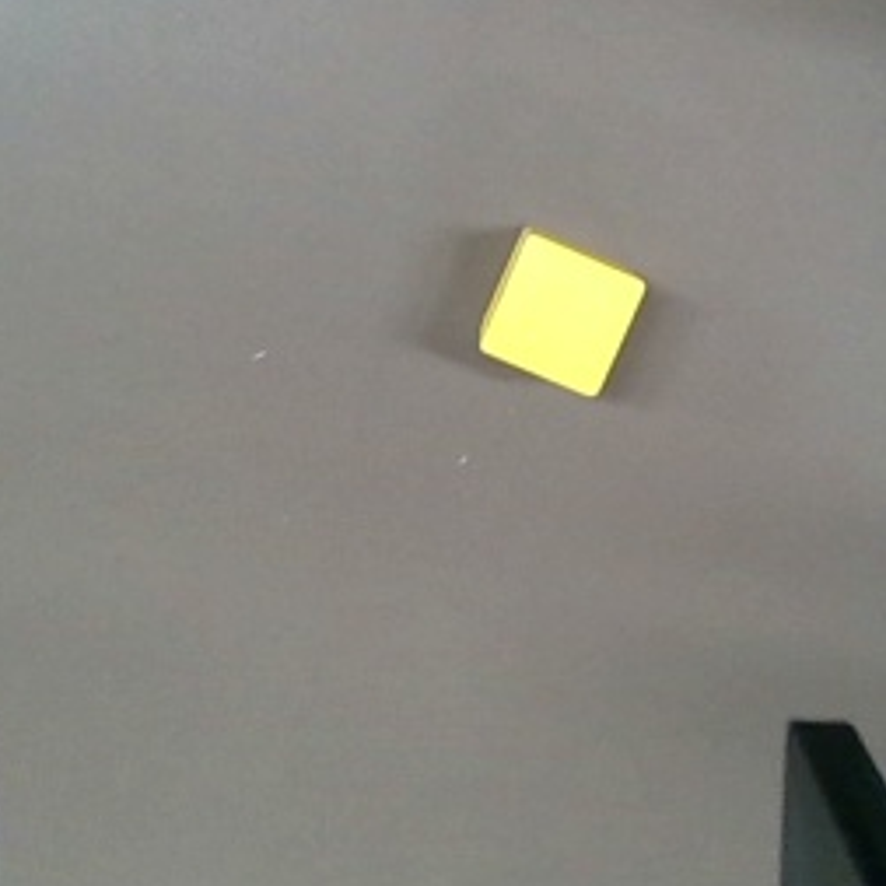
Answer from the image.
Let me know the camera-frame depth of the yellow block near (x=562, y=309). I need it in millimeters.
Around 525 millimeters.
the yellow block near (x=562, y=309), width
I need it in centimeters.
About 5 centimeters.
